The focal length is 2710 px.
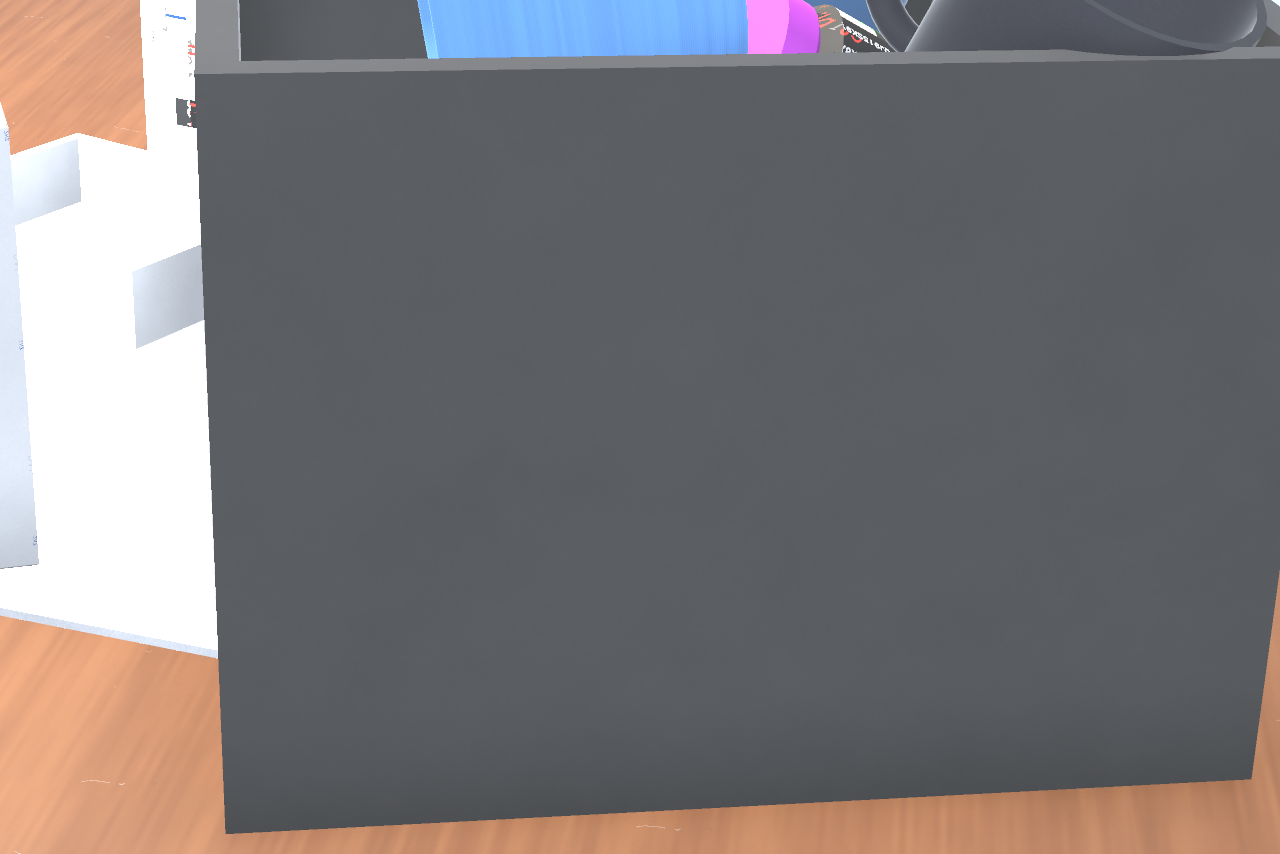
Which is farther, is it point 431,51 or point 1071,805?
point 431,51

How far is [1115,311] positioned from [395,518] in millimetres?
202

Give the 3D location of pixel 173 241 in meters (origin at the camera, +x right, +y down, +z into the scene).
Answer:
(-0.205, -0.082, 1.191)

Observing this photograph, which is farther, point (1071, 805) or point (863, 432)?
point (1071, 805)

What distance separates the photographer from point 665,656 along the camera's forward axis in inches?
29.74

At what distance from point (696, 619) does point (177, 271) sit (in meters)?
0.413

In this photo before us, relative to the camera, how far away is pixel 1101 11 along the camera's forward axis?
2.305ft

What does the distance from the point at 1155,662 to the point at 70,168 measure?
2.068 ft

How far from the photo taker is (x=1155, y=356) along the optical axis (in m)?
0.739

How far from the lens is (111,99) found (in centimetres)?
140.1

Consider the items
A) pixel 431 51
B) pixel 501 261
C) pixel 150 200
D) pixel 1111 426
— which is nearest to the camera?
pixel 501 261

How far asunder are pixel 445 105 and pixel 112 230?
551mm

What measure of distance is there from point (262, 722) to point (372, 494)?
7.5 centimetres

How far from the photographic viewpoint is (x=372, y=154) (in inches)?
26.96

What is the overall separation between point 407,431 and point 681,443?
0.074 meters

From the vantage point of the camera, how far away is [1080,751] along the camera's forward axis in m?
0.788

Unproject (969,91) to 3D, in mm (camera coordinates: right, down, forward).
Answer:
(85, -87, 701)

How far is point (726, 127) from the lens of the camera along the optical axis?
2.281 feet

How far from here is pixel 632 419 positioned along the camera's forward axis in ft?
2.378

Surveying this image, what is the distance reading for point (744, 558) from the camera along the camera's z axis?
0.747m

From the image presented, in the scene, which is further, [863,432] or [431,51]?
[431,51]

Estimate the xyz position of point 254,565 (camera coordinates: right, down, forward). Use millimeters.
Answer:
(-103, 37, 726)

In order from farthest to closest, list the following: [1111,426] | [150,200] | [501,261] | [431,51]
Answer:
[150,200], [431,51], [1111,426], [501,261]
